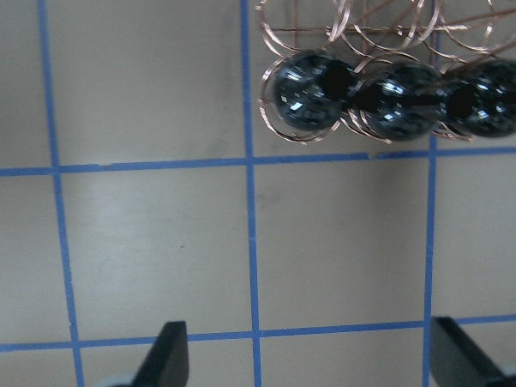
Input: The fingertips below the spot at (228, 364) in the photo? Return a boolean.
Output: False
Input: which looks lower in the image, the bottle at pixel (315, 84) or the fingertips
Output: The fingertips
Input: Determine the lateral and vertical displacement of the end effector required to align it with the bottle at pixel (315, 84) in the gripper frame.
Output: 0.019 metres right / 0.117 metres up
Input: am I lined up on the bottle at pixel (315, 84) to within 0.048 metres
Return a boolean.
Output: False
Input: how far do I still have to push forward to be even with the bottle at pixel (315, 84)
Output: 0.178 metres
